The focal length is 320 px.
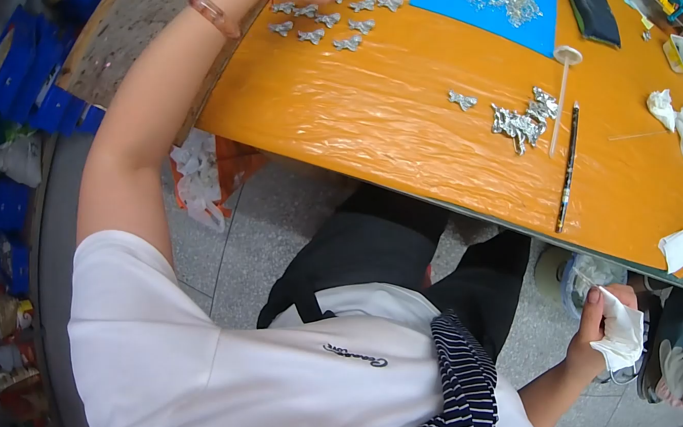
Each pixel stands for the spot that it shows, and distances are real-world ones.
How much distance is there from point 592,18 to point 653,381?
116.2 centimetres

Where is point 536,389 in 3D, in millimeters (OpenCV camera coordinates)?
(207, 205, 263)

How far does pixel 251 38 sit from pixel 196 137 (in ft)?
1.365

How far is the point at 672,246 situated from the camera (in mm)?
259

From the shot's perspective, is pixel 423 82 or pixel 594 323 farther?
pixel 423 82

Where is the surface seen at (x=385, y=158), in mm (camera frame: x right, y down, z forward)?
(45, -57, 322)

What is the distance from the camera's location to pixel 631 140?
11.26 inches

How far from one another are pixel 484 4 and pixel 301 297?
45.6cm

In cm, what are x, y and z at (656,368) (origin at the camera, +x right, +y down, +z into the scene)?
(99.5, 55.5, 54.2)

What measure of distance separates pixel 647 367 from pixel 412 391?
3.842 ft

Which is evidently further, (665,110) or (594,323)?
(665,110)

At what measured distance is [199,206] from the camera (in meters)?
0.745

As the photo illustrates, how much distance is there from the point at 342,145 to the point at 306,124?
0.047 meters

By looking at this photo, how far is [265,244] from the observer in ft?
3.673

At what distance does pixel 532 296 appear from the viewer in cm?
99.1

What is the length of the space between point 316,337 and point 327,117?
8.83 inches

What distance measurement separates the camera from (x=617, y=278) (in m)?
0.728

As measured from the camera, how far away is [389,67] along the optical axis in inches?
12.78

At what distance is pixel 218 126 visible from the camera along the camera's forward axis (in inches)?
13.55

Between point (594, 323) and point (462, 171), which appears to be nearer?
point (594, 323)

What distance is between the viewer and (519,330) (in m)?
0.985
